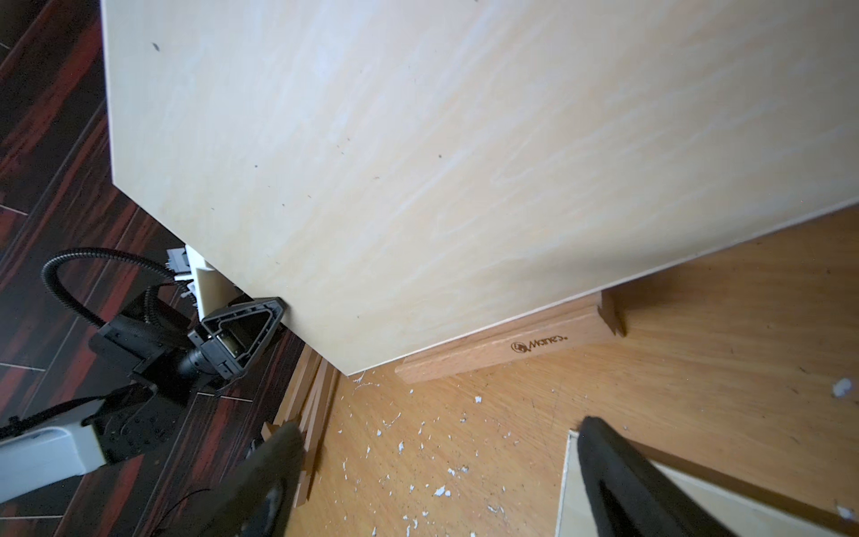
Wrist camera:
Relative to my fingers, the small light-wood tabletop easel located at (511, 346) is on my right.
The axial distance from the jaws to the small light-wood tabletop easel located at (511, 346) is 12 centimetres.
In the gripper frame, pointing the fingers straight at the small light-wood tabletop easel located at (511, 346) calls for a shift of 6 centimetres right and 7 centimetres down.
